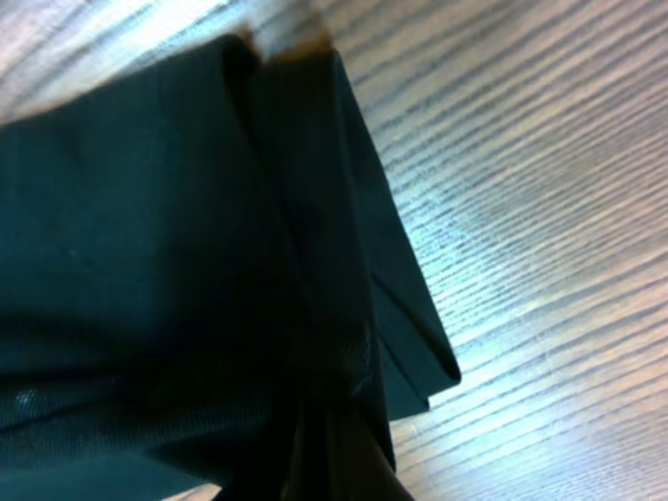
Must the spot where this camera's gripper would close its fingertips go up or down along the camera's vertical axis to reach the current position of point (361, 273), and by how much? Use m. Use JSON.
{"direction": "up", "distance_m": 0.027}

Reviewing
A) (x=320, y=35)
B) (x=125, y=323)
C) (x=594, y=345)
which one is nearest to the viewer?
(x=320, y=35)

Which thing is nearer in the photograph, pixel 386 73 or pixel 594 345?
pixel 386 73

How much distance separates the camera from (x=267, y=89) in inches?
4.55

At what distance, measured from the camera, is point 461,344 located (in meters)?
0.170

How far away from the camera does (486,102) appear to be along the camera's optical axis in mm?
123

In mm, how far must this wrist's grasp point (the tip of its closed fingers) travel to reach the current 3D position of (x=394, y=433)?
114

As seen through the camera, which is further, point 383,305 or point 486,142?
point 383,305

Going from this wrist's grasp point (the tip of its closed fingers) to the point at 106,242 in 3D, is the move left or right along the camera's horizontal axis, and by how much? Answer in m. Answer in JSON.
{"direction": "left", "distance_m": 0.065}

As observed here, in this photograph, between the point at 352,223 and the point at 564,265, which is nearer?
the point at 352,223

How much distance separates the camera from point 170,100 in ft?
0.378

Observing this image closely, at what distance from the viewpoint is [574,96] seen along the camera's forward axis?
124 millimetres

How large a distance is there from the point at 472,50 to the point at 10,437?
211 millimetres

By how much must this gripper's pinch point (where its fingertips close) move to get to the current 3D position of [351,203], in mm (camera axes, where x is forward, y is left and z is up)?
(35, -9, 48)

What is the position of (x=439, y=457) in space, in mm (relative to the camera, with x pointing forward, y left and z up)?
(206, -47, -93)

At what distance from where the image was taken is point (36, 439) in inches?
6.71

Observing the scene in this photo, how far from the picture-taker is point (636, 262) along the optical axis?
15.5cm

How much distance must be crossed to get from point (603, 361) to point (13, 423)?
0.756 feet

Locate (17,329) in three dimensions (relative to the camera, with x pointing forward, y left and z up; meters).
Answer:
(0.151, 0.110, -0.027)

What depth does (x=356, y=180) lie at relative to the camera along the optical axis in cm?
13.0

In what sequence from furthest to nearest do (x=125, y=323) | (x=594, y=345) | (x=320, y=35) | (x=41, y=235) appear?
(x=594, y=345)
(x=125, y=323)
(x=41, y=235)
(x=320, y=35)

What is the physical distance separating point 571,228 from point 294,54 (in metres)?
0.101

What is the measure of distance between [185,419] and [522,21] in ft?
0.549

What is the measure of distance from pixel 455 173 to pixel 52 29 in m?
0.112

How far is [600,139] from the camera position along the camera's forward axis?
131mm

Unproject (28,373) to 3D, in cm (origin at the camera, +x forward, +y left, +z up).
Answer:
(16.0, 11.3, -4.5)
